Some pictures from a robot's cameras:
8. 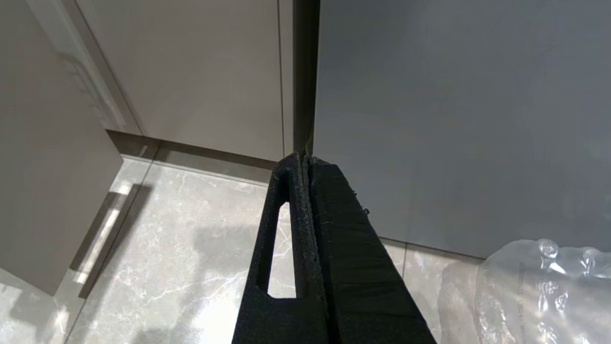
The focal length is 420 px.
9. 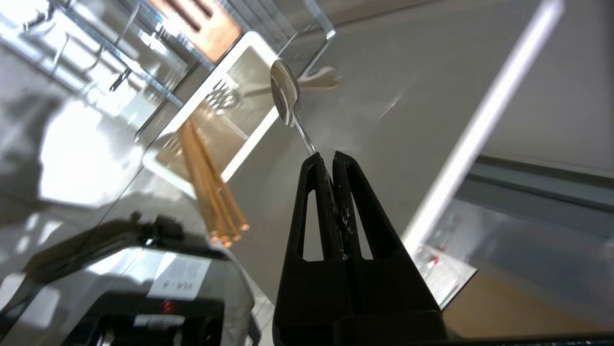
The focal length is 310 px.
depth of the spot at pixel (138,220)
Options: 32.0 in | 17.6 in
32.0 in
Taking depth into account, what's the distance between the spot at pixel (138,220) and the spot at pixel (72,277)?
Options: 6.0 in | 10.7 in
10.7 in
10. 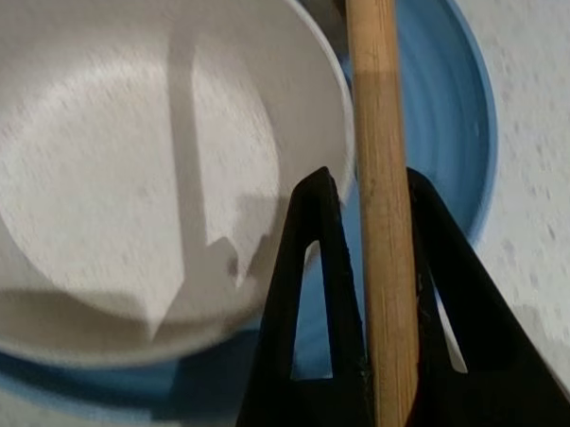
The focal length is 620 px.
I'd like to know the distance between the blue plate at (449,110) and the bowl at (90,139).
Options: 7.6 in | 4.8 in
4.8 in
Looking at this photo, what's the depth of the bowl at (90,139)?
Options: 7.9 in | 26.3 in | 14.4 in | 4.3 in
7.9 in
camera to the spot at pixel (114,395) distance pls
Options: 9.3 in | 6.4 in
6.4 in
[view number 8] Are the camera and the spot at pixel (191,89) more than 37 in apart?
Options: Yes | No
No
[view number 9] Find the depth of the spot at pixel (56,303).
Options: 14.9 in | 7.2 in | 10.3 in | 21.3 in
21.3 in
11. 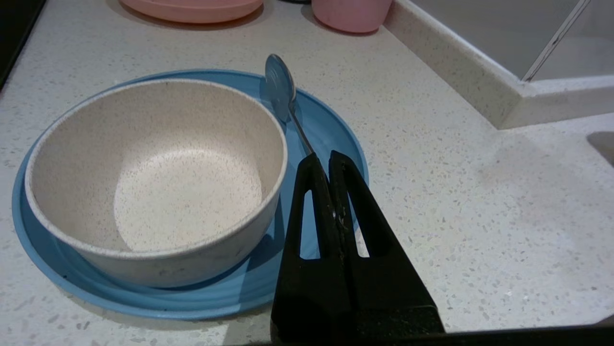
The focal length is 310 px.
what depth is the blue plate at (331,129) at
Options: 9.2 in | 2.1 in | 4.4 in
9.2 in
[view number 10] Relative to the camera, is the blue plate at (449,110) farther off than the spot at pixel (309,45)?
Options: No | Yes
Yes
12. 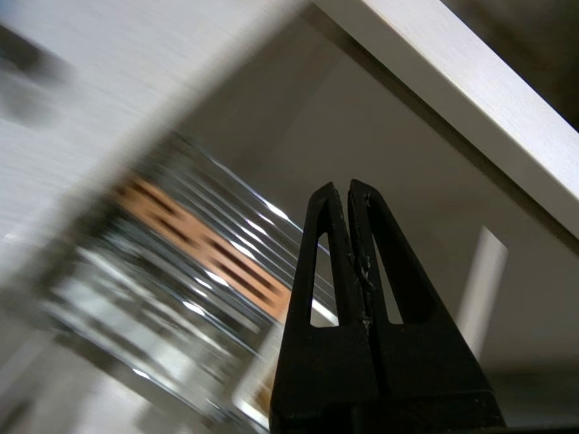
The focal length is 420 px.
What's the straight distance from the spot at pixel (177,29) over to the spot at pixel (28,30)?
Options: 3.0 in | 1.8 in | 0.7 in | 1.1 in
3.0 in
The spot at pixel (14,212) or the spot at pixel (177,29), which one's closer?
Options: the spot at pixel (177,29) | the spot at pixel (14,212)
the spot at pixel (14,212)
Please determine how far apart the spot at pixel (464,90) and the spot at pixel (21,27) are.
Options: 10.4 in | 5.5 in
10.4 in
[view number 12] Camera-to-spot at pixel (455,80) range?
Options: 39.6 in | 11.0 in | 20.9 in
11.0 in
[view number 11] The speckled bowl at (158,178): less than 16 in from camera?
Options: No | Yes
Yes
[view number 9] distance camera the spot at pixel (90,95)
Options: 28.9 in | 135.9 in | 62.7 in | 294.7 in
28.9 in
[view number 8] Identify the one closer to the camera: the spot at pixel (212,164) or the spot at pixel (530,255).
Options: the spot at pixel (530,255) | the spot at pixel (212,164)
the spot at pixel (530,255)
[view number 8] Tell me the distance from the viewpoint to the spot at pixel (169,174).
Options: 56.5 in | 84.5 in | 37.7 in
37.7 in
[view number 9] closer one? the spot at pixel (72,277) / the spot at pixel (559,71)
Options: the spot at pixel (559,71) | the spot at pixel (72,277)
the spot at pixel (559,71)
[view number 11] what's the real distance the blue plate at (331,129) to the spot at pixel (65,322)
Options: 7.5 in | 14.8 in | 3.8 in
7.5 in
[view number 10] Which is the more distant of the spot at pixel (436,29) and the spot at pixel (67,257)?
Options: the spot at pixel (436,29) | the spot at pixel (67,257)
the spot at pixel (436,29)
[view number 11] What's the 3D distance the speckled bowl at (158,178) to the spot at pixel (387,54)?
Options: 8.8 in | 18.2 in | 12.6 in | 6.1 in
12.6 in
